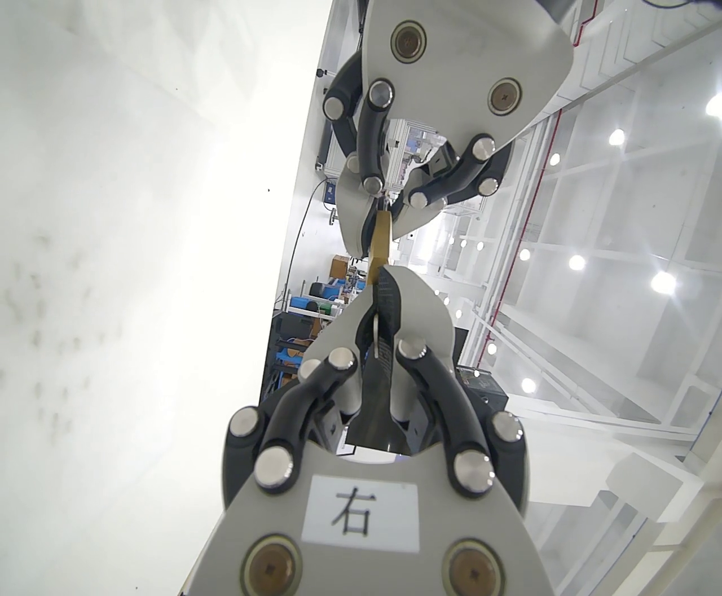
### The surface at (119, 176) and the surface at (598, 298): which is further from the camera?
the surface at (598, 298)

### Depth of the surface at (517, 230) from the viewer? No need to be exact.
703 cm

### the depth at the surface at (118, 143)? No need to be exact.
13 cm

### Of the surface at (578, 319) and the surface at (179, 143), which has the smaller depth?
the surface at (179, 143)

### I want to know how far the surface at (175, 122) is from the camera. No need to be exact.
16 cm

### How distant is the surface at (578, 319) from the surface at (179, 143)? No need to be exact.
665 cm

